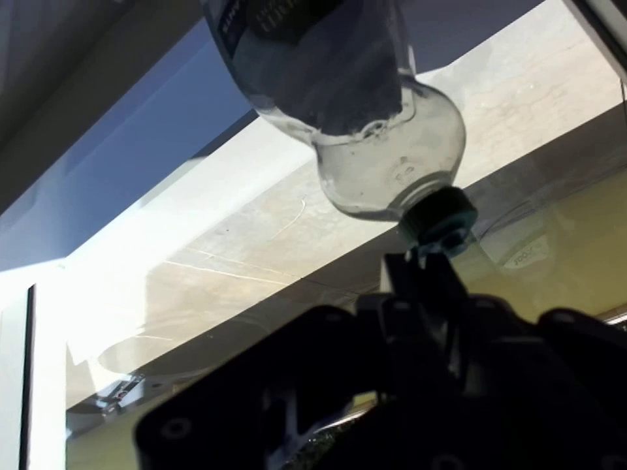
Estimate the camera's range to pixel x=618, y=281.
(A) 2.890 m
(B) 1.682 m
Answer:
(A)
Determine whether pixel x=38, y=70 is positioned at a distance of less than 0.2 m from the camera.
(A) Yes
(B) No
Answer:
(B)
Say which is more distant from the camera: pixel x=57, y=323 or pixel x=58, y=228.
(A) pixel x=57, y=323
(B) pixel x=58, y=228
Answer:
(A)
please estimate depth for pixel x=4, y=102
(A) 0.350 m
(B) 0.524 m
Answer:
(B)
How much distance separates the camera from pixel x=519, y=324?
(A) 0.460 m
(B) 0.896 m
(C) 0.236 m
(D) 0.121 m
Answer:
(D)
please estimate depth for pixel x=34, y=442
(A) 1.397 m
(B) 2.765 m
(C) 0.706 m
Answer:
(C)
